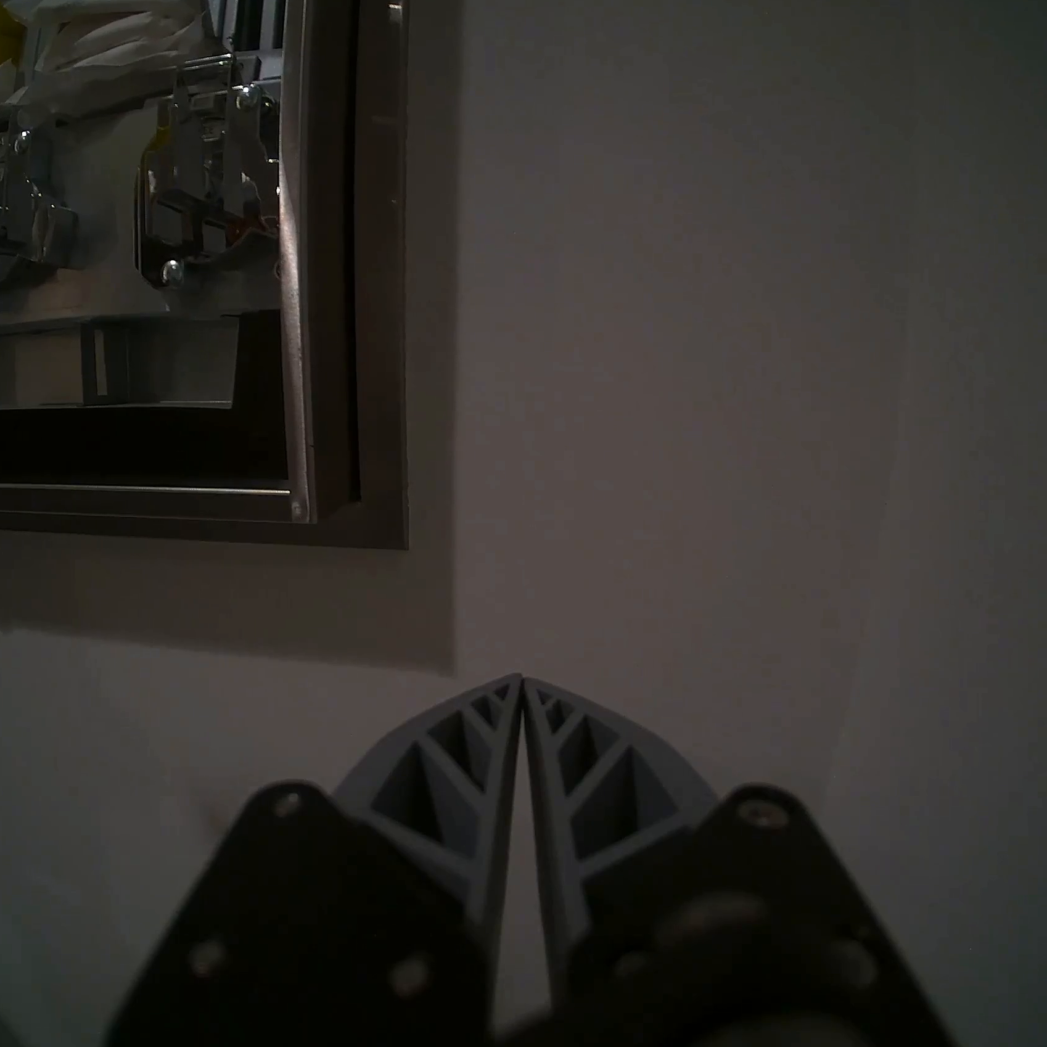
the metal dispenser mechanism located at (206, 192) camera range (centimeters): 23.0
